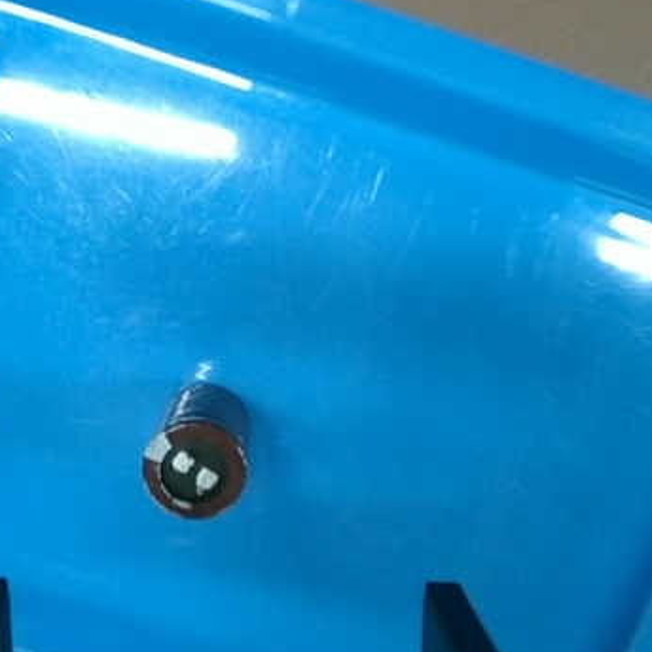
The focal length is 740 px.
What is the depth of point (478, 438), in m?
0.253
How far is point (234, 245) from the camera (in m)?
0.241
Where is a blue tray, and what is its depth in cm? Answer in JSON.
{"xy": [527, 313], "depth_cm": 24.4}
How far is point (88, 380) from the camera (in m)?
0.250
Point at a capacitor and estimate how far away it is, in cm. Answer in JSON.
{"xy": [194, 463], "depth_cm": 21.2}
